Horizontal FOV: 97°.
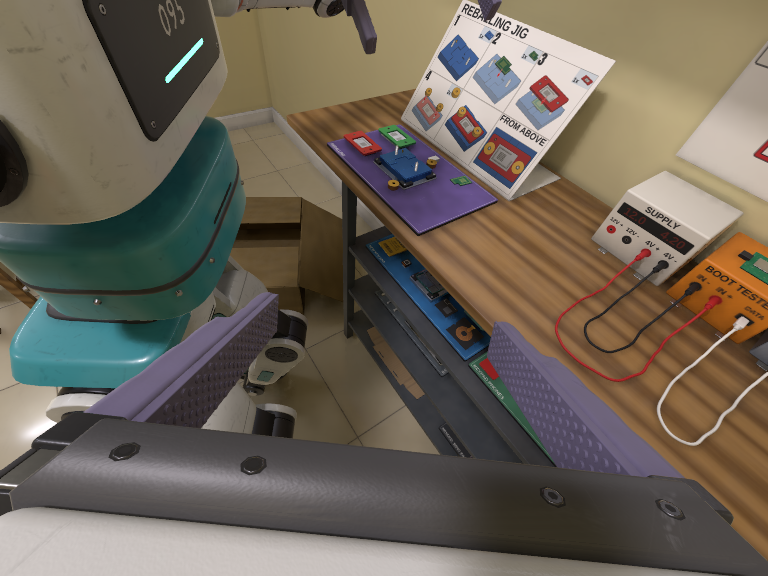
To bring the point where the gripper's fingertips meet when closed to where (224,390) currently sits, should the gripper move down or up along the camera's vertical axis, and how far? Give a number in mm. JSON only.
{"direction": "down", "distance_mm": 18}

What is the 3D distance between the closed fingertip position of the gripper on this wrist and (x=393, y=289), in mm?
720

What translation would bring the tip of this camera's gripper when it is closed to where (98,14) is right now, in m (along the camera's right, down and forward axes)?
(-0.175, -0.190, 0.002)

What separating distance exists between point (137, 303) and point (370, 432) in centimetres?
99.8

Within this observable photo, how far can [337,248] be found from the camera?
5.338 feet

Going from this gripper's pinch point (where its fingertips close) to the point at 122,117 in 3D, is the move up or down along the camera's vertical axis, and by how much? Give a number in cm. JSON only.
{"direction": "up", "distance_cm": 14.2}

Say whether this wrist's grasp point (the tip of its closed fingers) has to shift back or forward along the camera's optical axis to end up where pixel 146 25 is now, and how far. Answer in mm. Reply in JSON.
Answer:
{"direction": "forward", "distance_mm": 47}

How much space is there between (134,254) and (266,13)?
7.341ft

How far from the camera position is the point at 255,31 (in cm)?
207.3

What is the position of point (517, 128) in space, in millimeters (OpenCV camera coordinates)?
(295, -353, 757)

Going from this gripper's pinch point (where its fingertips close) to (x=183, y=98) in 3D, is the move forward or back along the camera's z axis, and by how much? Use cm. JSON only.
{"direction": "forward", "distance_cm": 10.3}

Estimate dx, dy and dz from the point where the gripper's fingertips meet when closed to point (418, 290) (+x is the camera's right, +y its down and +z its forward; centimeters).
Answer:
(9.2, -1.6, 71.4)

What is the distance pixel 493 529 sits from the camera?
59mm

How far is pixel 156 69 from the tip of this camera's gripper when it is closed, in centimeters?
27.0

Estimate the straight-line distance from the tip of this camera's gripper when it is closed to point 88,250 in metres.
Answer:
0.294

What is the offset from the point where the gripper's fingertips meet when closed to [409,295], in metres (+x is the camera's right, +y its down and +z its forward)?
(0.067, -0.003, 0.701)

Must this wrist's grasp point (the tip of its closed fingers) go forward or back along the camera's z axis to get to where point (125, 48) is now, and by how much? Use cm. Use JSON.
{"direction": "forward", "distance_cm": 2.6}

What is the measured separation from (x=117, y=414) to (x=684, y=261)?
78.2 centimetres

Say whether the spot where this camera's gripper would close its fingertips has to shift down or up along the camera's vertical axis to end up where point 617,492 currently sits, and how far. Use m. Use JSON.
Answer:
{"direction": "down", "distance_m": 0.019}

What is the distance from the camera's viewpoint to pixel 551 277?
0.642 metres
